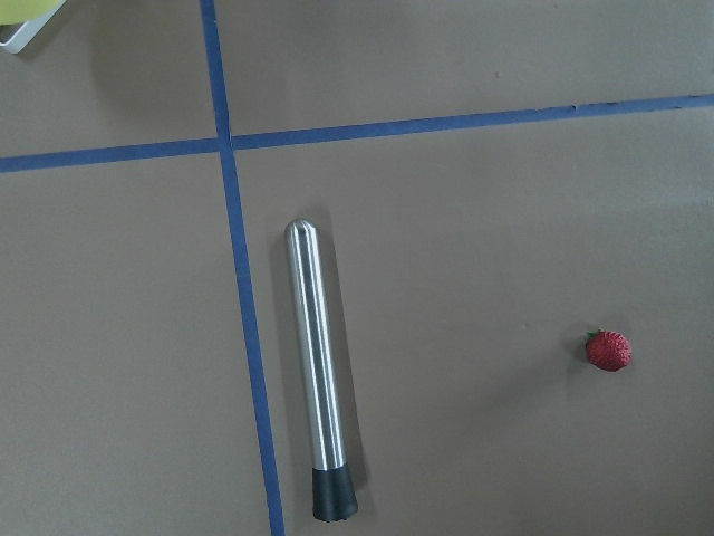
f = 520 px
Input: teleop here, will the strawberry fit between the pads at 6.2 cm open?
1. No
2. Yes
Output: 2
